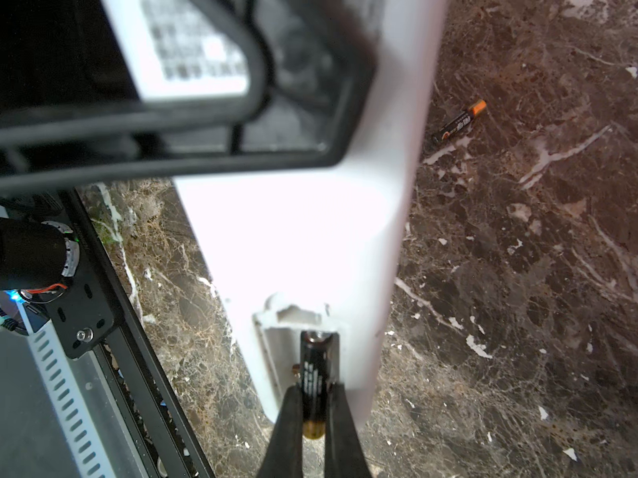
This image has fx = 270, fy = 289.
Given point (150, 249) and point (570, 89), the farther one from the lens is point (150, 249).
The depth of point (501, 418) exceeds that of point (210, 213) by 14.5 centimeters.
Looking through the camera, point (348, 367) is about 7.6 centimeters away.
